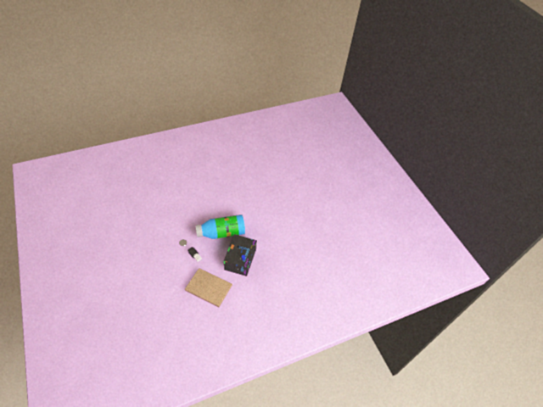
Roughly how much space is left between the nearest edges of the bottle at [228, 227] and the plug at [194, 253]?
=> 2.4 cm.
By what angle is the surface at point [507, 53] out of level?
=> 90°.
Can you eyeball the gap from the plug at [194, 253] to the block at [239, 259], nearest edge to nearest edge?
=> 5.9 cm.
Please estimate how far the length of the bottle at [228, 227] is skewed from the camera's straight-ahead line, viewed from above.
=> 72°.
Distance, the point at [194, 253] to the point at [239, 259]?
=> 11.6 cm.
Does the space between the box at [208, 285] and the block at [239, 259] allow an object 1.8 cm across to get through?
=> Yes.
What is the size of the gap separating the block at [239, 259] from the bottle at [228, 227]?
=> 1.1 cm.
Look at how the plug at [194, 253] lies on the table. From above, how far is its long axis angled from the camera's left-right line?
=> 49°.
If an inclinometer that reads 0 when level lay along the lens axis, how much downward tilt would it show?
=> 52°.
